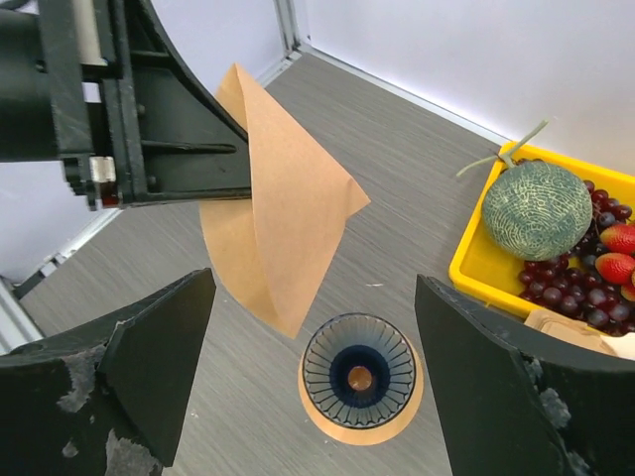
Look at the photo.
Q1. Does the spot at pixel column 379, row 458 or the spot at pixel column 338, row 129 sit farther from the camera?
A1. The spot at pixel column 338, row 129

